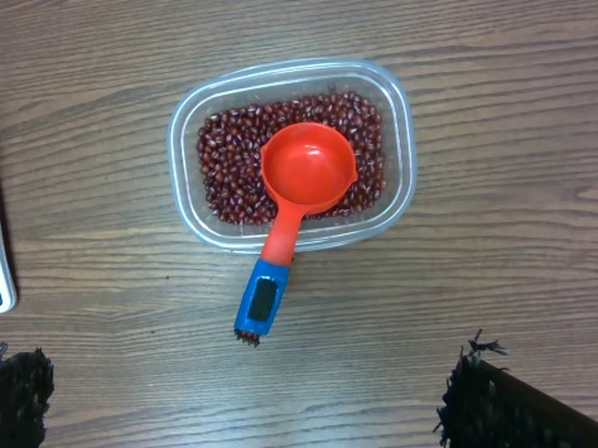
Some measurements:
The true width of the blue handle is 22 mm.
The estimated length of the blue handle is 44 mm.
